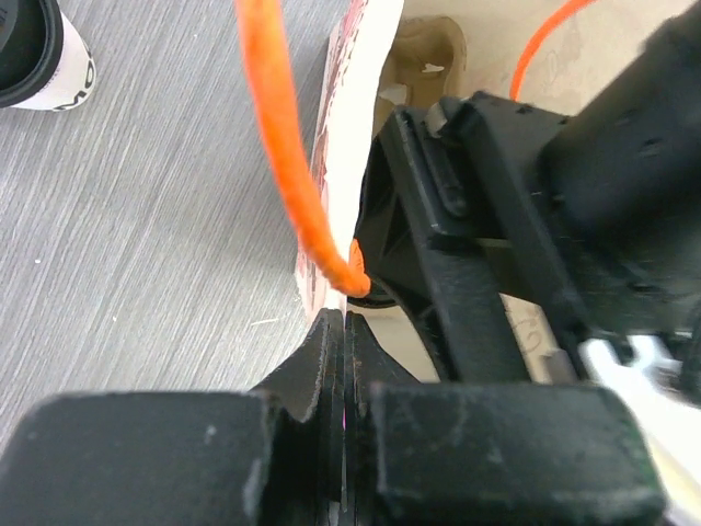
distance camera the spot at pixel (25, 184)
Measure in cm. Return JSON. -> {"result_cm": 32.7}
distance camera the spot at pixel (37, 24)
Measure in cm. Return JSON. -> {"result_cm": 22.1}
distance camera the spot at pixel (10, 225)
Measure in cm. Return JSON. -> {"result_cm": 33.0}
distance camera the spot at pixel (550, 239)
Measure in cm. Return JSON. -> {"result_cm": 10.5}
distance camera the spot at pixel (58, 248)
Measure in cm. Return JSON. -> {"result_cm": 34.1}
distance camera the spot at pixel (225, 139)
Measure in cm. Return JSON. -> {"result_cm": 35.6}
